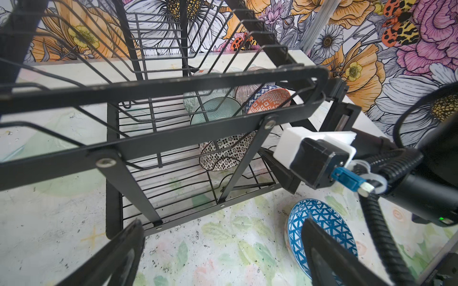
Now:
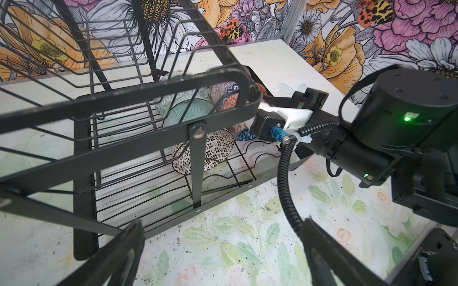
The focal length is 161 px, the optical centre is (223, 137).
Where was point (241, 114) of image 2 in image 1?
[302, 112]
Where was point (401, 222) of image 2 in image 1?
[416, 242]
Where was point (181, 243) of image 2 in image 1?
[200, 236]
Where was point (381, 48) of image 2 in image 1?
[403, 69]
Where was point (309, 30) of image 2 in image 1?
[330, 44]
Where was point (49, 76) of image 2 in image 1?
[78, 61]
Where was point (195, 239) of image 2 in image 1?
[214, 234]
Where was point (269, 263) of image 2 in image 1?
[285, 267]
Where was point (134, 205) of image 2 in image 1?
[156, 194]
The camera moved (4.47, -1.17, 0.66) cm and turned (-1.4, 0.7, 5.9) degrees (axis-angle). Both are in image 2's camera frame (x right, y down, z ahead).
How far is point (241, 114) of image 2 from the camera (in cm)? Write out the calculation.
In image 1: (302, 112)
Lens distortion: small
Corrected for the turn = (302, 112) rotated by (1.4, -0.7, -5.9) degrees = (297, 100)
Parallax in x = 297 - 241 = 56 px
Pixels from centre = 297 - 223 = 74 px
Depth = (focal length * move right - pixels from centre * move ahead) / parallax = (161 * 4.47 - 74 * 0.66) / 56 = (719.67 - 48.84) / 56 = 670.83 / 56 = 12.0 cm
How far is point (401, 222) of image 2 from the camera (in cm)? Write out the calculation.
In image 1: (416, 242)
Lens distortion: small, but non-square pixels can throw off triangulation
Depth by eye ≈ 34.5 cm
